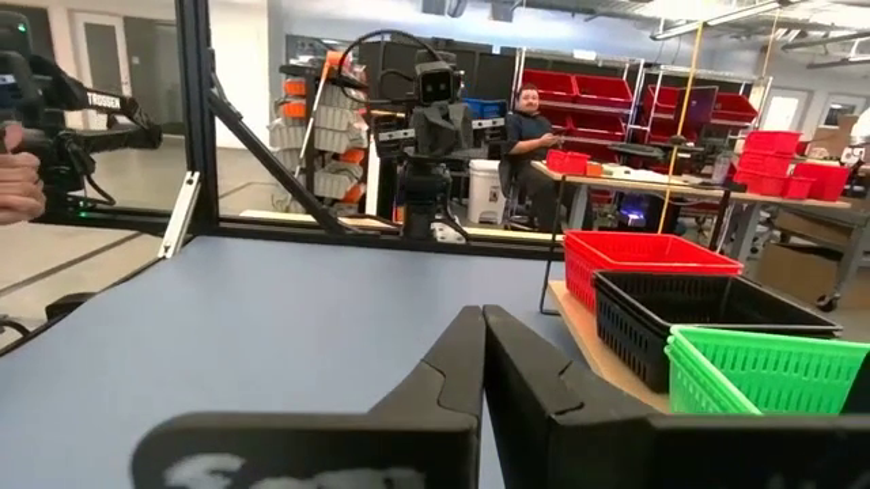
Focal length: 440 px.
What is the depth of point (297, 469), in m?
0.036
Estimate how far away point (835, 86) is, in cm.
401.4
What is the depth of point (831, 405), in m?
0.273
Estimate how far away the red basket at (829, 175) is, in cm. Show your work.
Real size ≈ 19.0 cm
Opposite edges: (818, 198), (822, 164)
Apparent size = √((822 − 818)² + (198 − 164)²) = 34 px
Depth = focal length × real size ÷ apparent size = 440 × 19.0 ÷ 34 = 245.9 cm
